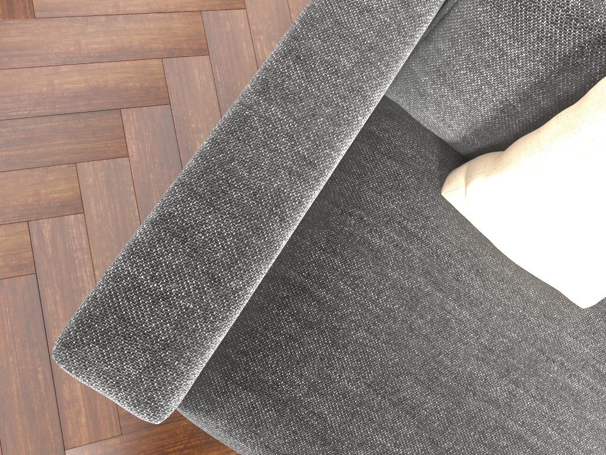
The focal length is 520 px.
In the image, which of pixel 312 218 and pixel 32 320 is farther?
pixel 32 320

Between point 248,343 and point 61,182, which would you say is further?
point 61,182

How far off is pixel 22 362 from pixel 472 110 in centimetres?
121

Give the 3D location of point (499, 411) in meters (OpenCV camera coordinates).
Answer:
(0.44, 0.39, 1.18)

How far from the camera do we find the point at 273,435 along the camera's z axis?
1.06 meters

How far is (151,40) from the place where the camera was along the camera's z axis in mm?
1473

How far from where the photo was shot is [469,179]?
3.72ft

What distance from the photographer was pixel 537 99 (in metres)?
1.03

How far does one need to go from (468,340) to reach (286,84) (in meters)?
0.71

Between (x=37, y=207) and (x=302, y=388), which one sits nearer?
(x=302, y=388)

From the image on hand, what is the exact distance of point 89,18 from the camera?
1.43 metres

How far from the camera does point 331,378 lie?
1087 millimetres

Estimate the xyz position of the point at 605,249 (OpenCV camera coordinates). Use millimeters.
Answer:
(629, 22, 1092)

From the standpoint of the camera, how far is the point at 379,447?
3.61 ft

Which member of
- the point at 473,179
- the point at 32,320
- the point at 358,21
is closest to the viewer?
the point at 358,21

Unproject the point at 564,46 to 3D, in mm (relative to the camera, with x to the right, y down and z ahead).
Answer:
(472, -347, 948)

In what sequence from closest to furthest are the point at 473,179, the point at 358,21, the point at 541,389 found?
the point at 358,21 < the point at 473,179 < the point at 541,389

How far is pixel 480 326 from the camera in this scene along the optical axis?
1198 mm

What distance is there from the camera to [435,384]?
3.76ft

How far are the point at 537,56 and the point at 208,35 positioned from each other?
927 millimetres

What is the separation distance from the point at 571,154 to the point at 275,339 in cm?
65

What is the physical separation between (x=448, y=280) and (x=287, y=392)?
17.4 inches

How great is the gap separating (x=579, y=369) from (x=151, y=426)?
107cm
